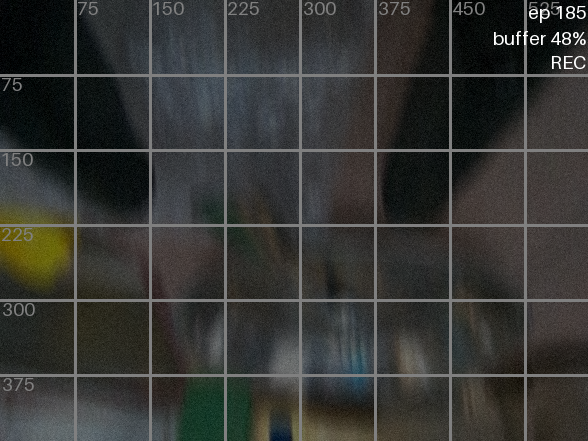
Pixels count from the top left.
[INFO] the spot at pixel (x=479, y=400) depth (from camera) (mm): 264
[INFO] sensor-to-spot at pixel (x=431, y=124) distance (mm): 69
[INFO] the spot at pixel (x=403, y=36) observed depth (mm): 95
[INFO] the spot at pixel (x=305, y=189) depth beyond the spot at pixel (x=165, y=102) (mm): 21
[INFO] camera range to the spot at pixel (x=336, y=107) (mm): 98
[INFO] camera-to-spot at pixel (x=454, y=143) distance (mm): 66
